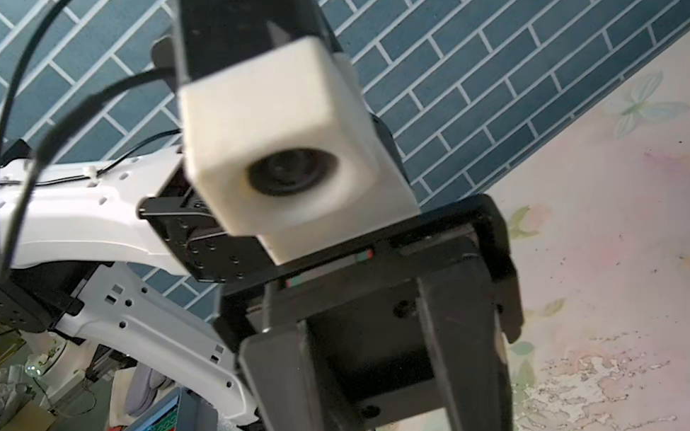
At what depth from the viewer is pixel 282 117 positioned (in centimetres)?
8.6

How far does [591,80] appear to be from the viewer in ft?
2.325

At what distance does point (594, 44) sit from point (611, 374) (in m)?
0.465

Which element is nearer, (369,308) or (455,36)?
(369,308)

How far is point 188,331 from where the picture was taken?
466mm

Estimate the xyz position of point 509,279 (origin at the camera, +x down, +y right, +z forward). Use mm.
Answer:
(18, 50, 143)

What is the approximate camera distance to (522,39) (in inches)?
26.56

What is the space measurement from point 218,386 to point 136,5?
1.441 ft

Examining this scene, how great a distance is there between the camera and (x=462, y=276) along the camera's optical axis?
12.9 centimetres

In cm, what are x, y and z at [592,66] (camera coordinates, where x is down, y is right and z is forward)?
(-20.8, 37.4, 70.0)

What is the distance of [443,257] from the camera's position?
135 mm

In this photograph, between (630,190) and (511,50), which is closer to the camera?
(630,190)

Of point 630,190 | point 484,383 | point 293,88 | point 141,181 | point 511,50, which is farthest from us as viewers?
point 511,50

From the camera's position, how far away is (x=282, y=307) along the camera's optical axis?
146mm

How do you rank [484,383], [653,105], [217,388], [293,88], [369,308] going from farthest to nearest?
[653,105] → [217,388] → [369,308] → [484,383] → [293,88]

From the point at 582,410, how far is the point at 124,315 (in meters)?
0.425

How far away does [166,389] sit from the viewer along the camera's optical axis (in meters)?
0.989

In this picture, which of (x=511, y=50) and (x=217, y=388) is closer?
(x=217, y=388)

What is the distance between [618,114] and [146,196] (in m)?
0.624

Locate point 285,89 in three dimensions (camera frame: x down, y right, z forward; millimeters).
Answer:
(-21, -10, 88)

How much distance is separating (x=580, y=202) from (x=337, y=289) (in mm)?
543

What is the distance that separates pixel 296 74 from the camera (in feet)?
0.290

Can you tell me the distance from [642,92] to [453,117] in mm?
258
